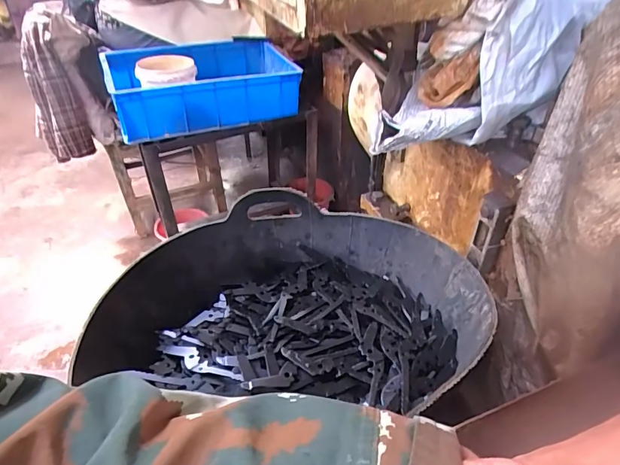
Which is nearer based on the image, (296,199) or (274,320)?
(274,320)

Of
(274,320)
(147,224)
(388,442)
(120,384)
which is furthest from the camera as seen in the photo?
(147,224)

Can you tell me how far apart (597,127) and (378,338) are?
311mm

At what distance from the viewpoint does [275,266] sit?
2.168 ft

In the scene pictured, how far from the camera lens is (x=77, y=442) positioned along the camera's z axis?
0.614 ft

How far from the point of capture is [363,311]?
55.4 cm

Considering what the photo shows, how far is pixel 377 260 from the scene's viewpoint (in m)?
0.62

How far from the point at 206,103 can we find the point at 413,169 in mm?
716

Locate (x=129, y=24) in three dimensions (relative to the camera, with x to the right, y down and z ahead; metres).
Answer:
(-0.642, -0.741, 1.526)

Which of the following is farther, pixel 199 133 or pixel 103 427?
pixel 199 133

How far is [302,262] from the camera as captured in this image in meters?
0.66

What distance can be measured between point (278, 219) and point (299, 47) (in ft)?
3.96

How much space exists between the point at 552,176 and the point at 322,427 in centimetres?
34.5

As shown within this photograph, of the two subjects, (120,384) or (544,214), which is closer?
(120,384)

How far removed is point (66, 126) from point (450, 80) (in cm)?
147.3

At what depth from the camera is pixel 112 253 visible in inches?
80.86

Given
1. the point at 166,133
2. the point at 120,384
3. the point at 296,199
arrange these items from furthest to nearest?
1. the point at 166,133
2. the point at 296,199
3. the point at 120,384

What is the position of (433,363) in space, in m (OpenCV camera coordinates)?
(0.140, 0.148, 0.487)

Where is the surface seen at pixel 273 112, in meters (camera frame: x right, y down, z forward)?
(-0.105, -0.346, 1.235)

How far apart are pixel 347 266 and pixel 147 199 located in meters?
1.51

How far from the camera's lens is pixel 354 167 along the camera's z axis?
5.949 ft

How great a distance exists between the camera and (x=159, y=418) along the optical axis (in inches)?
7.82

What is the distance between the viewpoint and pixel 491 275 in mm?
576
